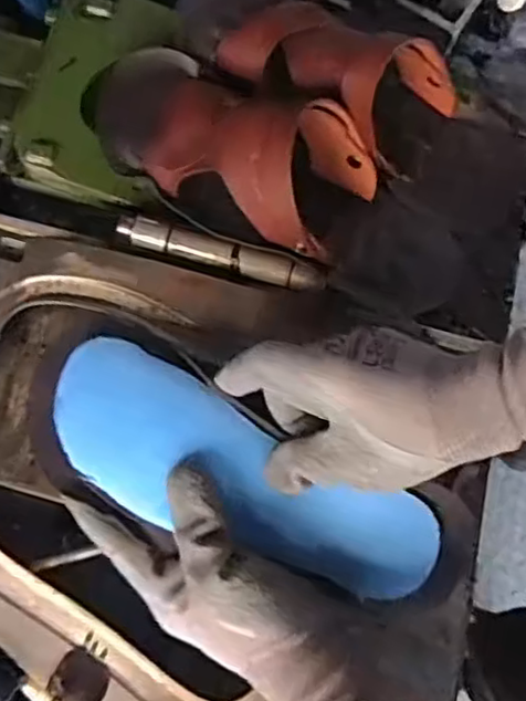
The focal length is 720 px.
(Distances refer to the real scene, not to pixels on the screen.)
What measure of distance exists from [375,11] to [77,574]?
1.658 feet

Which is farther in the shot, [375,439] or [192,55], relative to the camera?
[192,55]

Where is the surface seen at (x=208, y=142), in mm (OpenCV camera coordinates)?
(-35, -135, 453)

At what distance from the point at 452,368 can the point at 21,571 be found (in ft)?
0.882

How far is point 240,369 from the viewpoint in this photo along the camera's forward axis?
1.343ft

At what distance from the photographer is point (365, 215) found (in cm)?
48.5

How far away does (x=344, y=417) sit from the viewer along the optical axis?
1.263ft

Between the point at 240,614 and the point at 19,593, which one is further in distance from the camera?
the point at 19,593

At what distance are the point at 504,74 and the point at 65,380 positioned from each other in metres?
0.575

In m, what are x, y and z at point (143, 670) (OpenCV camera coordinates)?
(-0.069, 0.178, 0.433)

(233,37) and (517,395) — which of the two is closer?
(517,395)

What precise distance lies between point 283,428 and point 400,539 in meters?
0.091

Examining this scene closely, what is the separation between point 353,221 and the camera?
47.9cm

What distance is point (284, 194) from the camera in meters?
0.430

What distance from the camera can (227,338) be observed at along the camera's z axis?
46.8 cm

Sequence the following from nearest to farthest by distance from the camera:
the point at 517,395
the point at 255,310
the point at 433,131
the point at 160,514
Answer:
the point at 517,395
the point at 160,514
the point at 255,310
the point at 433,131

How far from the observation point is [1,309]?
0.474 m

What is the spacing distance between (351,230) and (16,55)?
0.286 metres

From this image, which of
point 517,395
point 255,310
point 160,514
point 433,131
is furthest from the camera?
point 433,131

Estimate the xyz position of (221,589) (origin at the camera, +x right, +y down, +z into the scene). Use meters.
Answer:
(-0.022, 0.118, 0.382)

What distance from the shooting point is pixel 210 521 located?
398 millimetres

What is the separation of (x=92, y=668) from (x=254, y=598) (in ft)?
0.381

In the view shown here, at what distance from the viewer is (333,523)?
0.432 meters
